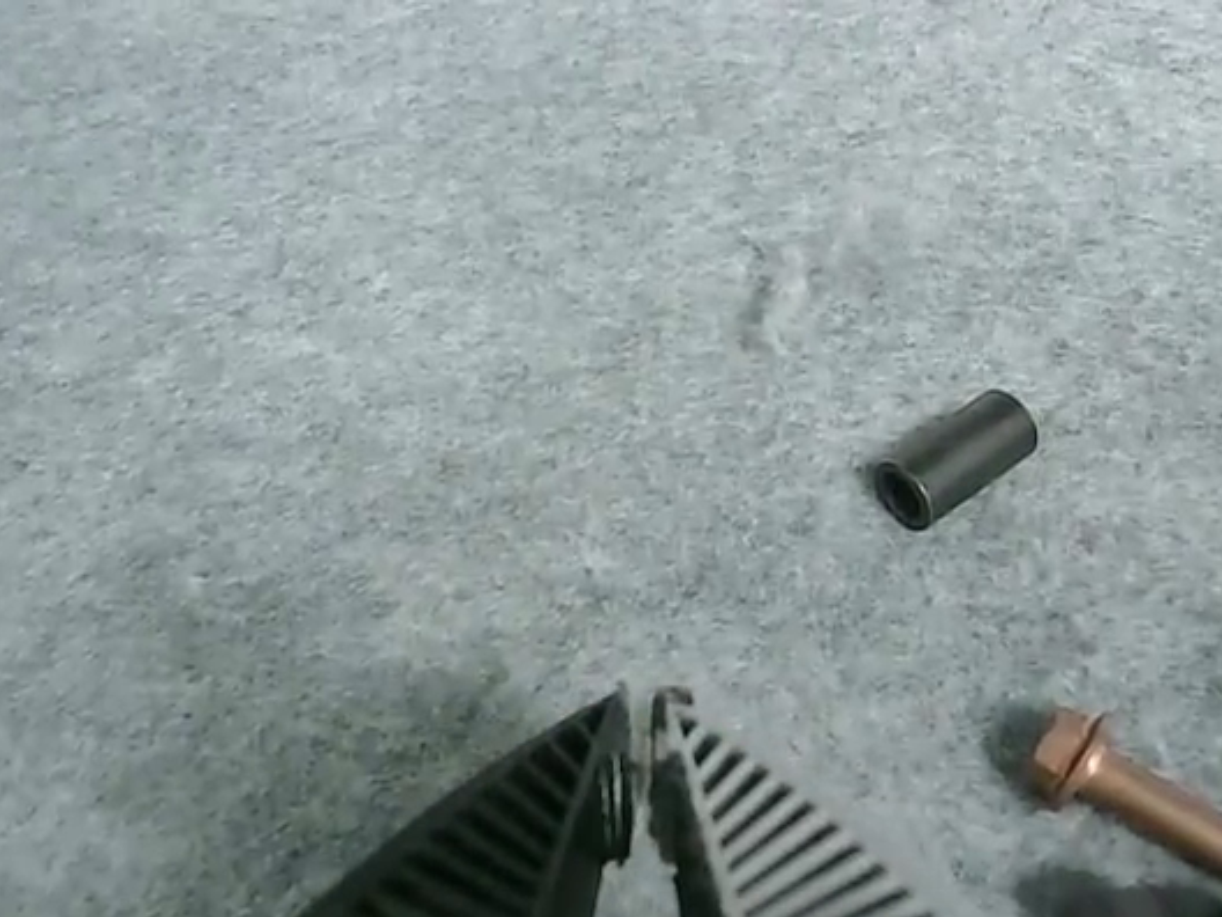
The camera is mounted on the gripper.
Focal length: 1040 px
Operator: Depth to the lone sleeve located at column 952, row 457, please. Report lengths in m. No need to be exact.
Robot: approx. 0.23m
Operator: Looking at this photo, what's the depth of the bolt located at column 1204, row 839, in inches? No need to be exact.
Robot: approx. 7in
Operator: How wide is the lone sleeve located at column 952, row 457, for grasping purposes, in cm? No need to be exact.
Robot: approx. 2cm
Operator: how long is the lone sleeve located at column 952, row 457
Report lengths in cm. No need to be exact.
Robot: approx. 4cm
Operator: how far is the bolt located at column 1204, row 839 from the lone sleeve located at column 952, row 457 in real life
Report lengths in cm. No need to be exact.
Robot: approx. 9cm
